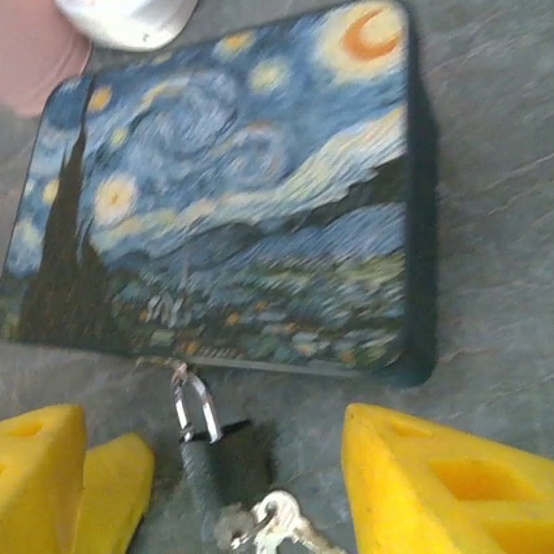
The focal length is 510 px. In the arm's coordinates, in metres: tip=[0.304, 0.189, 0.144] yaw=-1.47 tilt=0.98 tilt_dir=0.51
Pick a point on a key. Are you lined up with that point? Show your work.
Key: at (288, 524)
Where the gripper would land if lowered straight down: (388, 443)
Gap right in the image ≈ -0.043 m
Gap up in the image ≈ -0.029 m
Image right, in the arm's axes = (cos(yaw), sin(yaw)) = (cos(-1.47), sin(-1.47)) = (0.101, -0.995)
Image up, in the arm's axes = (-sin(yaw), cos(yaw)) = (0.995, 0.101)
Move = gap right × image right + gap up × image up = -0.043 × (0.101, -0.995) + (-0.029) × (0.995, 0.101) = (-0.033, 0.040) m
New position = tip + move = (0.304, 0.189) + (-0.033, 0.040) = (0.271, 0.229) m
Length of the move = √((-0.033)² + 0.040²) = 0.052 m
Lined up (within 0.02 m)? 0.052 ≥ 0.02, so no
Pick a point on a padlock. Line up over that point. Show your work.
Padlock: at (224, 457)
Where the gripper would land if lowered straight down: (388, 443)
Gap right in the image ≈ -0.061 m
Gap up in the image ≈ -0.004 m
Image right, in the arm's axes = (cos(yaw), sin(yaw)) = (cos(-1.47), sin(-1.47)) = (0.101, -0.995)
Image up, in the arm's axes = (-sin(yaw), cos(yaw)) = (0.995, 0.101)
Move = gap right × image right + gap up × image up = -0.061 × (0.101, -0.995) + (-0.004) × (0.995, 0.101) = (-0.010, 0.060) m
New position = tip + move = (0.304, 0.189) + (-0.010, 0.060) = (0.294, 0.249) m
Length of the move = √((-0.010)² + 0.060²) = 0.061 m
Lined up to begin with (within 0.02 m)? 0.061 ≥ 0.02, so no
